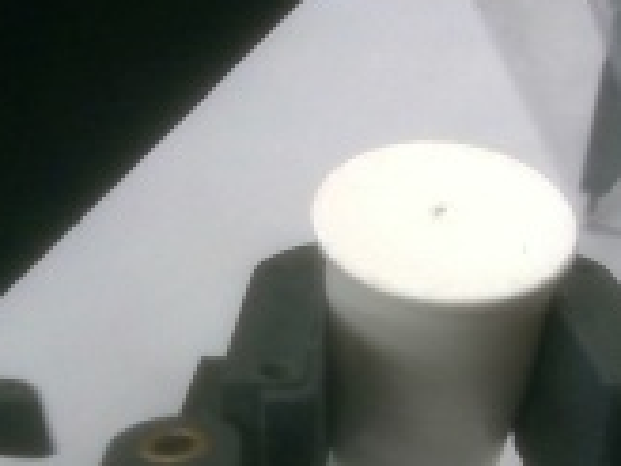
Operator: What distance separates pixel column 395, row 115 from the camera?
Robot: 42.0 centimeters
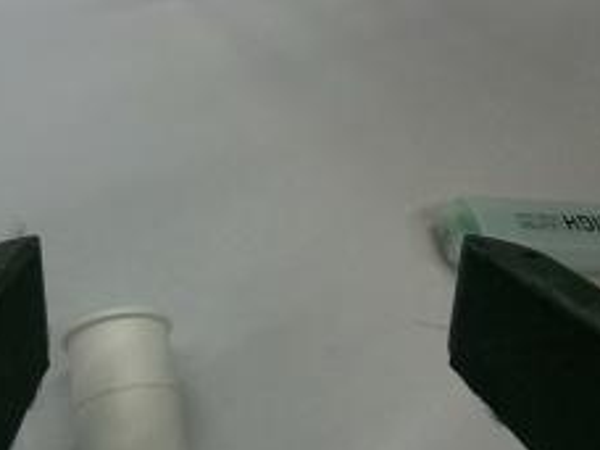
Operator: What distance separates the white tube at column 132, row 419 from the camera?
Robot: 11.4 centimeters
